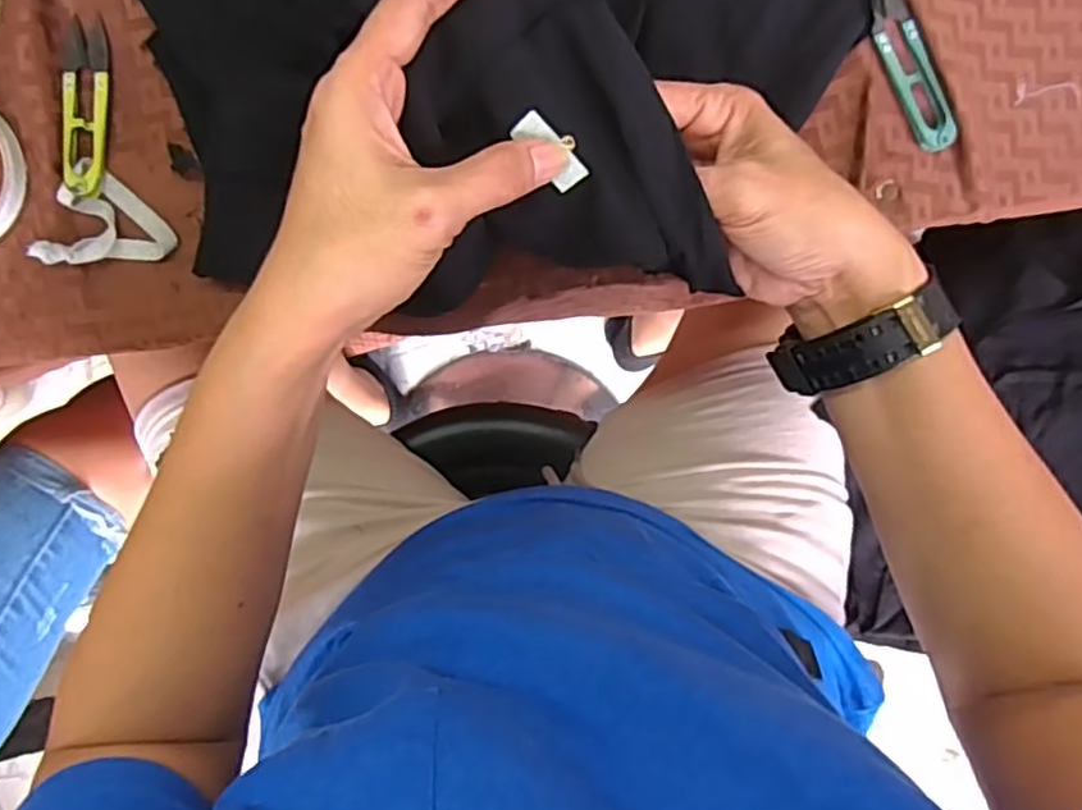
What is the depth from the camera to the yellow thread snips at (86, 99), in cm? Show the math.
Opposite edges: (79, 18), (79, 202)
Physical size parallel to the image plane ≈ 9.9 cm
Size in the image = 202 − 18 = 184 px
Focal length ≈ 760 px
Distance = focal length × physical size / size in the image = 760 × 9.9 / 184 = 40.9 cm
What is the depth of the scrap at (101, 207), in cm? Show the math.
Opposite edges: (27, 249), (179, 242)
Physical size parallel to the image plane ≈ 8.0 cm
Size in the image = √((179 − 27)² + (249 − 242)²) = 152 px
Distance = focal length × physical size / size in the image = 760 × 8.0 / 152 = 40.0 cm
